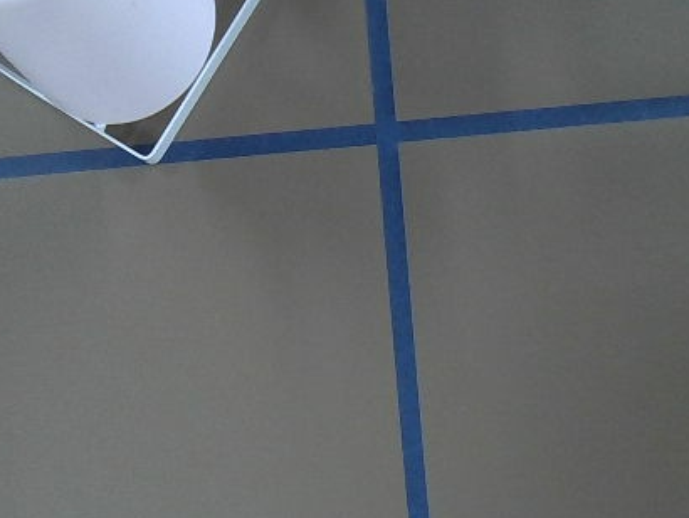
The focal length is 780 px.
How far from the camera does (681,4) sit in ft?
1.234

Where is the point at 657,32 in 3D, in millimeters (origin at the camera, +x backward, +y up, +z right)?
(-375, 105, 146)

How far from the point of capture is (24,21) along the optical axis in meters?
0.221

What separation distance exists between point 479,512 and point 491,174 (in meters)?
0.160

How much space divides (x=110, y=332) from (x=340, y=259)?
0.115 metres

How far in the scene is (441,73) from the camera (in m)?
0.374

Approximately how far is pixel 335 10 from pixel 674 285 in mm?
204

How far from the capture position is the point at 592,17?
37.5 cm

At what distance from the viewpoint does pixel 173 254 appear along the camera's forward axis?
369 mm

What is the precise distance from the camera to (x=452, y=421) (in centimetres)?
36.8

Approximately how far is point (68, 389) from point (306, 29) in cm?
20.4

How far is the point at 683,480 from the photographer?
0.368 m

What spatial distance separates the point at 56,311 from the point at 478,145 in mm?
214

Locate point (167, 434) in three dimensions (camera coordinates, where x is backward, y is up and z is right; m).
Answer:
(-0.366, -0.084, -0.085)

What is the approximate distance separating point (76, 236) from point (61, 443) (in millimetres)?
99

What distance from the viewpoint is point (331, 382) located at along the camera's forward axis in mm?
368

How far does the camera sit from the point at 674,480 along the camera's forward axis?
0.368 meters

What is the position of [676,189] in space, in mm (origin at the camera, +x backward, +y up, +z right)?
(-373, 32, 155)
